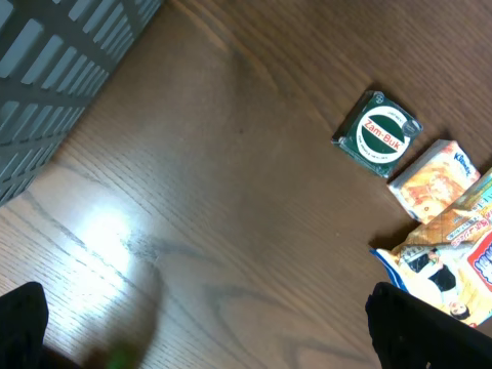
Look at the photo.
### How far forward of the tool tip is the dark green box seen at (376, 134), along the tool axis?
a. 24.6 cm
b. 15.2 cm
a.

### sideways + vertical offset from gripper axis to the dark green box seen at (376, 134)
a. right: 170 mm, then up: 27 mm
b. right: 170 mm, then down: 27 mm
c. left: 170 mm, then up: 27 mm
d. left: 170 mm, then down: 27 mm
b.

